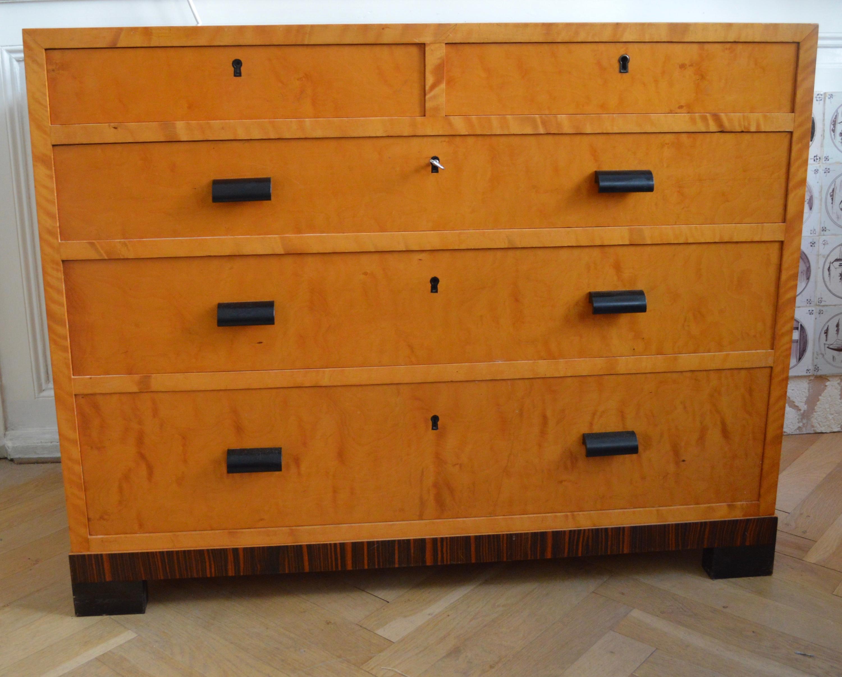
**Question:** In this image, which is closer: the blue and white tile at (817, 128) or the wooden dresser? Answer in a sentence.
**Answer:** Out of the blue and white tile at (817, 128) and the wooden dresser, closest to the camera is the wooden dresser.

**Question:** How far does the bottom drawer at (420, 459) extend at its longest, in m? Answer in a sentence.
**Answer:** Along its longest axis, the bottom drawer at (420, 459) measures 0.93 m.

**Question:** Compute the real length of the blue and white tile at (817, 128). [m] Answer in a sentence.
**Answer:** Tip to tip, the blue and white tile at (817, 128) measures about 0.13 m.

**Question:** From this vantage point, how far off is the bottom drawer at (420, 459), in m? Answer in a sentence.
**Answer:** Along the camera's viewing axis, the bottom drawer at (420, 459) is 1.54 m out.

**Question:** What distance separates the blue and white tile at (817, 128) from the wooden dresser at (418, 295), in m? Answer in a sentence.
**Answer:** In the real scene, the blue and white tile at (817, 128) and the wooden dresser at (418, 295) are separated by 0.95 m, point to point.

